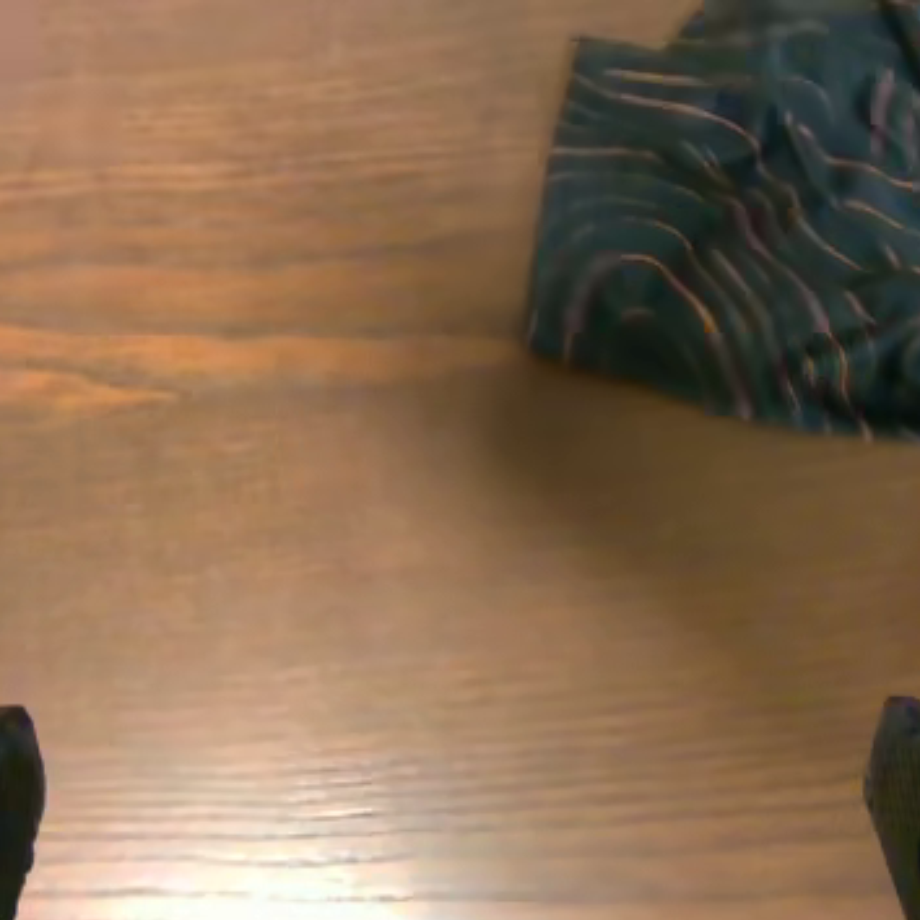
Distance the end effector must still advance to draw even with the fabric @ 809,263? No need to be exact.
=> 8 inches
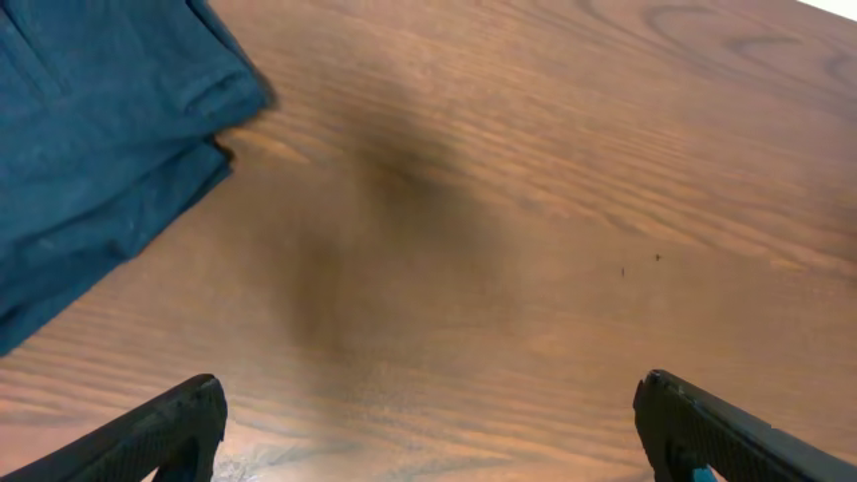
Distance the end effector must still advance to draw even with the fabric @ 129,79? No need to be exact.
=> 8 inches
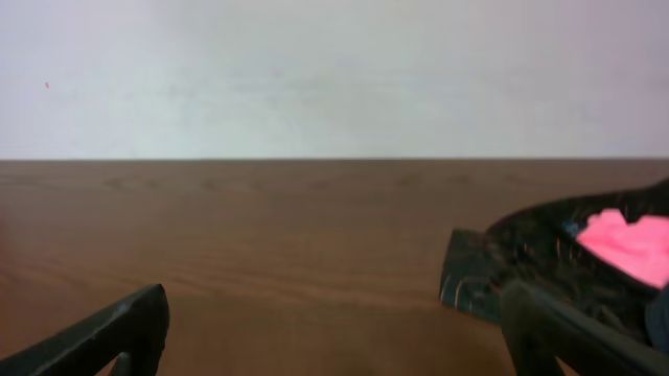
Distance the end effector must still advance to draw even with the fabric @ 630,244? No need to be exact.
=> 9 inches
